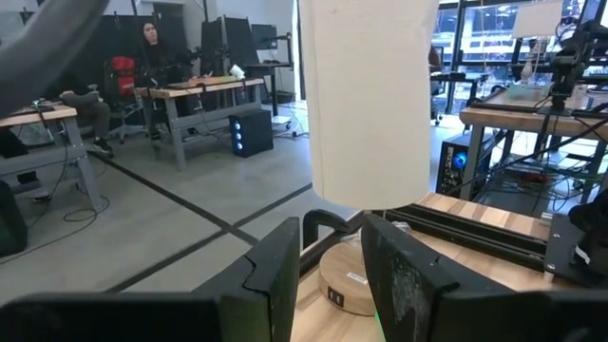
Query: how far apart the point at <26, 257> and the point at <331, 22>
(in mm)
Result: roughly 2638 millimeters
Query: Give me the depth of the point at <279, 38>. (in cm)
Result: Close to 478.8 centimeters.
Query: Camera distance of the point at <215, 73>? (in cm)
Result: Roughly 368.6 centimeters.
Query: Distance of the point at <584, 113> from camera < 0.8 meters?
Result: No.
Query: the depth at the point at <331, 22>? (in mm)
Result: Looks like 307 millimeters.
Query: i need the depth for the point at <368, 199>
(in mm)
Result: Looks like 357 millimeters.
